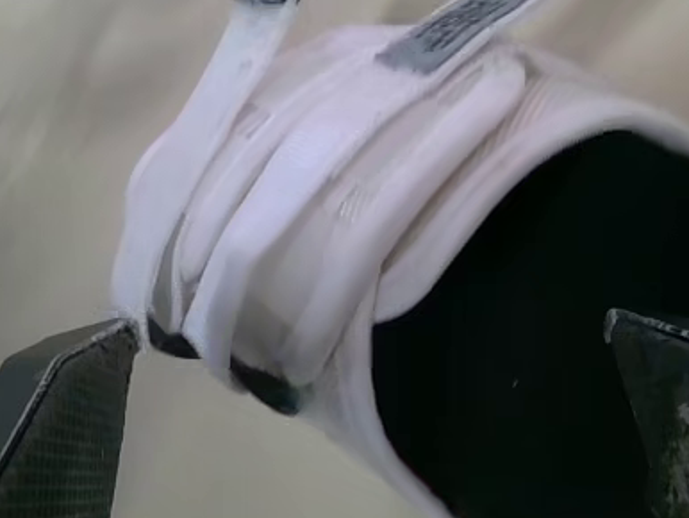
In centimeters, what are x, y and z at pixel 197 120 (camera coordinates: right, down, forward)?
(-3.2, -3.0, 15.1)

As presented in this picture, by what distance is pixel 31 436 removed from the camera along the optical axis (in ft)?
0.22

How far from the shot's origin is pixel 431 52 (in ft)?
0.44

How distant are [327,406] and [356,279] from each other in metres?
0.03

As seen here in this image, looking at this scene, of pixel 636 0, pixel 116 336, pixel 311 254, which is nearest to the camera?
pixel 116 336

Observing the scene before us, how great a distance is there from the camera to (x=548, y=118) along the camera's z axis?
128mm

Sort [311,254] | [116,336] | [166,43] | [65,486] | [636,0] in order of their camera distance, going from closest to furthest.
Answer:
[65,486] < [116,336] < [311,254] < [636,0] < [166,43]

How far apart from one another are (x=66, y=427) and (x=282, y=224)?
57mm

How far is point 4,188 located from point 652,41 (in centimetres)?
29.5

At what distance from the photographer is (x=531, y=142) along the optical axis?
0.13 metres

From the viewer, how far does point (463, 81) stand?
0.423ft

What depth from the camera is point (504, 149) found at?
0.13m

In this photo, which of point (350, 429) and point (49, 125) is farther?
point (49, 125)

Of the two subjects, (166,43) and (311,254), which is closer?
(311,254)

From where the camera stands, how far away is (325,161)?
12.5cm

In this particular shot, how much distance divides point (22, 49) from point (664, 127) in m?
0.35

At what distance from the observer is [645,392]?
93 millimetres

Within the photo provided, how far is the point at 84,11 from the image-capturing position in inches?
13.89

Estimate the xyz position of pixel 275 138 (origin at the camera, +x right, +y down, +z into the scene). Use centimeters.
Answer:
(-1.3, -2.3, 13.5)

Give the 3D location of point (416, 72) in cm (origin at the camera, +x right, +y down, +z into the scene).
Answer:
(1.3, -3.4, 13.1)

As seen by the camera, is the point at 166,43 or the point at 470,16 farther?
the point at 166,43

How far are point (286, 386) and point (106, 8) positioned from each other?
275mm

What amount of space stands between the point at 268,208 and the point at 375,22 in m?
0.13
